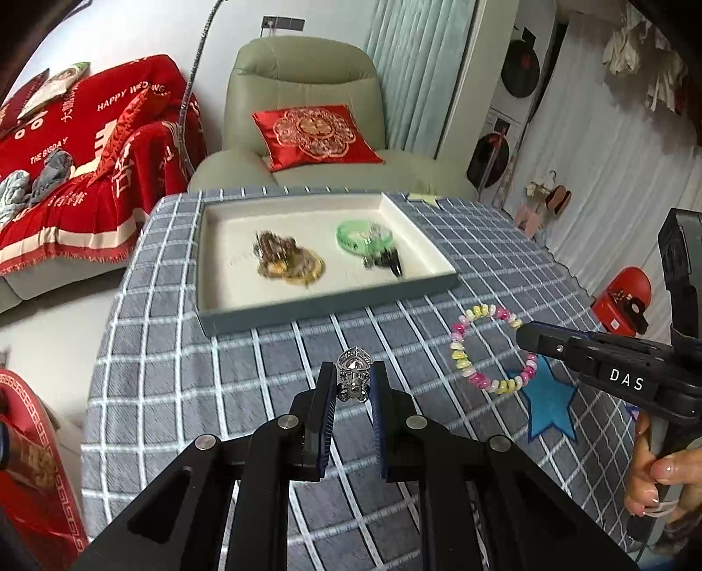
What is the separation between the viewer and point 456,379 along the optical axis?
24.2cm

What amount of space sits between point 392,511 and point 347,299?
19.0 centimetres

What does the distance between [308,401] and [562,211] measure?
2.51 meters

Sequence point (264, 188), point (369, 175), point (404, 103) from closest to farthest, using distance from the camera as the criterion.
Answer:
1. point (264, 188)
2. point (369, 175)
3. point (404, 103)

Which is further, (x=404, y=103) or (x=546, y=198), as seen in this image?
(x=546, y=198)

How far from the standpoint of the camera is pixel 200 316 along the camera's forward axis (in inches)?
7.85

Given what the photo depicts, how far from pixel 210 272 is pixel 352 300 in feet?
0.54

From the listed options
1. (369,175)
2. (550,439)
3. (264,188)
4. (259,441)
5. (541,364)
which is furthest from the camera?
(369,175)

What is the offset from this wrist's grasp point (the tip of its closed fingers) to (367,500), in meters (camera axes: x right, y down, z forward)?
(0.009, 0.108, 0.024)

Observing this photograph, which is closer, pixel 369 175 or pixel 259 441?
pixel 259 441

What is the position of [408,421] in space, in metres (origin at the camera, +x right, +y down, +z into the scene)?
(0.017, 0.037, 0.077)

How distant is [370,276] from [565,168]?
2.38m

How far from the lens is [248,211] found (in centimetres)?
35.7

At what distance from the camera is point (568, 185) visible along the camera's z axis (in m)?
1.56

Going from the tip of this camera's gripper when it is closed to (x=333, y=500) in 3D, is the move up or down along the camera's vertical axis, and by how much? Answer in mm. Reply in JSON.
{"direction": "down", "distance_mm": 105}

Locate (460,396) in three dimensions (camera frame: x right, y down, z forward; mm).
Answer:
(100, 90, 228)

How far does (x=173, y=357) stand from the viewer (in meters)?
0.20

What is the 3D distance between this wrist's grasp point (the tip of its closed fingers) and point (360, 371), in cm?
0.9

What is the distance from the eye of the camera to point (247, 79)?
0.81m

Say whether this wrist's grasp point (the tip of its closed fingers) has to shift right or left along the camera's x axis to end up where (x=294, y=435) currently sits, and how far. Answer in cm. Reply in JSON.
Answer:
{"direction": "left", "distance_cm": 1.7}

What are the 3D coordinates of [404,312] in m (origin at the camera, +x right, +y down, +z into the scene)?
(0.055, 0.012, 0.292)

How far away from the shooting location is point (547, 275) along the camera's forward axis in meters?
0.43

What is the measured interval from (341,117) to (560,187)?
1782 millimetres

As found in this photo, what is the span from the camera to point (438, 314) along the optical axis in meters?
0.30

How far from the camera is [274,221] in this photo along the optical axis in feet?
1.21

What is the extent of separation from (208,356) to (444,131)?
4.500 ft

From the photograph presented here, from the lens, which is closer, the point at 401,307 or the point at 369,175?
the point at 401,307
